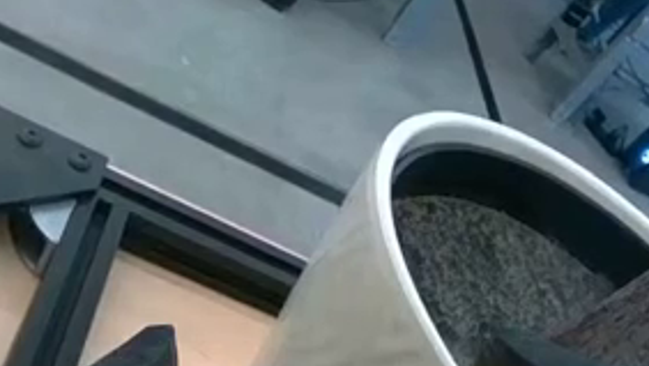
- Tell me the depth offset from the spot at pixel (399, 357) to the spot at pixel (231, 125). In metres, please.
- 1.94 m
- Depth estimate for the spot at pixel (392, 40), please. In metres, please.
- 3.19 m
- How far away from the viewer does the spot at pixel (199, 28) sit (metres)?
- 2.38 m
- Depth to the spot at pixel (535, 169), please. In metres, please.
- 0.21 m
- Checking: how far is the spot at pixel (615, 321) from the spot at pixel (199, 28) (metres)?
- 2.32 m
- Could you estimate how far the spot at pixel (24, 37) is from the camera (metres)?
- 1.84 m
